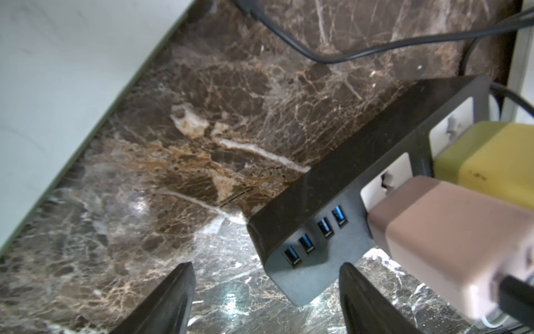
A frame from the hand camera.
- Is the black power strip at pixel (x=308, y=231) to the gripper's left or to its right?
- Looks like right.
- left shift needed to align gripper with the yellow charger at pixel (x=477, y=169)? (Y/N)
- N
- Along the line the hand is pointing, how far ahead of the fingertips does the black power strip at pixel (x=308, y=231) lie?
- The black power strip at pixel (x=308, y=231) is 0.6 centimetres ahead.
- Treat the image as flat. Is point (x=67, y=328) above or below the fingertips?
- In the image, point (x=67, y=328) is below the fingertips.
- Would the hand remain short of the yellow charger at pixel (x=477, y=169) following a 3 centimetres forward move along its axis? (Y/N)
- N
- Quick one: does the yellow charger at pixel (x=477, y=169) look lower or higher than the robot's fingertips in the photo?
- In the photo, the yellow charger at pixel (x=477, y=169) appears higher than the robot's fingertips.
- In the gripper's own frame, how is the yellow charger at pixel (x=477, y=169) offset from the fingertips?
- In the tool frame, the offset from the fingertips to the yellow charger at pixel (x=477, y=169) is 10.2 centimetres to the right, 4.6 centimetres up and 1.7 centimetres forward.
